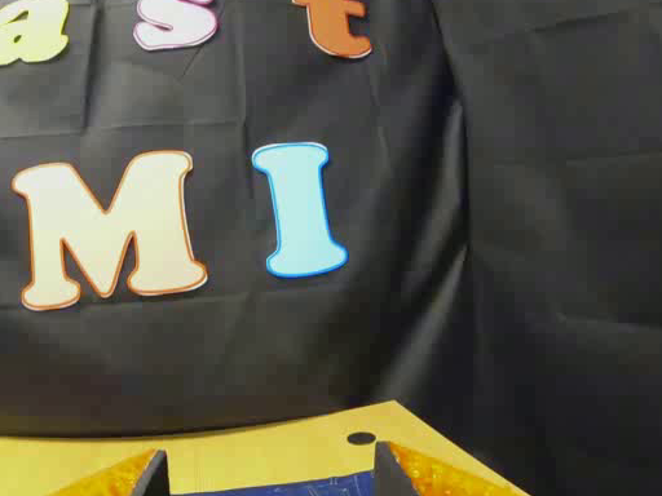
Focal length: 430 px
Operator: Give me the range from the camera to the spot at pixel [254, 220]. Reply in plain English.
Robot: That's 75.0 centimetres.
Operator: How far is the spot at pixel [322, 30] from me, looking through this camera? Reply in plain English.
Robot: Somewhere near 90.2 centimetres.
Operator: Distance of the spot at pixel [339, 43] from camera < 57 centimetres?
Robot: No
Operator: What is the distance between the camera and the spot at pixel [266, 289]? Reply in plain English.
Robot: The depth is 73.2 centimetres.
